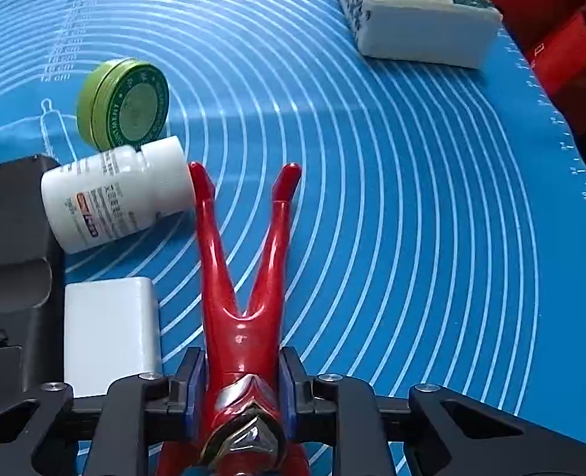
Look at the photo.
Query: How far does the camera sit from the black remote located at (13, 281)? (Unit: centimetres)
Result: About 16.1 cm.
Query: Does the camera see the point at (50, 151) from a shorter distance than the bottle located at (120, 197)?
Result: No.
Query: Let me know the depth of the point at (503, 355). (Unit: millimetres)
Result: About 183 mm.
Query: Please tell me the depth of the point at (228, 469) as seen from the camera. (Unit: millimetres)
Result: About 103 mm.
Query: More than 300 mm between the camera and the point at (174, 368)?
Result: No.
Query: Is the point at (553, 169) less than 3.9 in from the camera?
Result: No.
